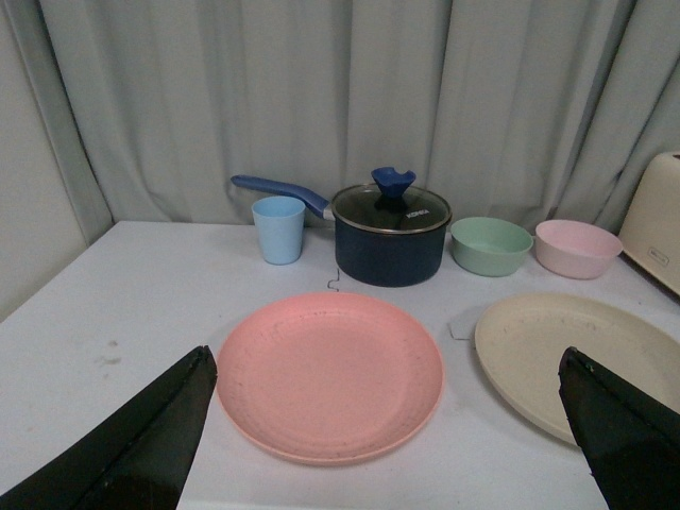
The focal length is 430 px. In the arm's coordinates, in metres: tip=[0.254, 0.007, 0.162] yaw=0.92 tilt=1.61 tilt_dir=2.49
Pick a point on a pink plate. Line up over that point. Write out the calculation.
Pink plate: at (329, 374)
Where the gripper would land: below the image
Offset right in the image ~ -0.010 m
Offset up in the image ~ 0.262 m
Image right, in the arm's axes = (cos(yaw), sin(yaw)) = (cos(0.92), sin(0.92)) = (0.606, 0.796)
Image up, in the arm's axes = (-sin(yaw), cos(yaw)) = (-0.796, 0.606)
Move = offset right * image right + offset up * image up = -0.010 * (0.606, 0.796) + 0.262 * (-0.796, 0.606) = (-0.215, 0.151) m
Target = tip + move = (0.254, 0.007) + (-0.215, 0.151) = (0.039, 0.158) m
Length of the move = sqrt((-0.215)**2 + 0.151**2) = 0.263 m
Lined up before the move (within 0.02 m)? 0.263 >= 0.02, so no
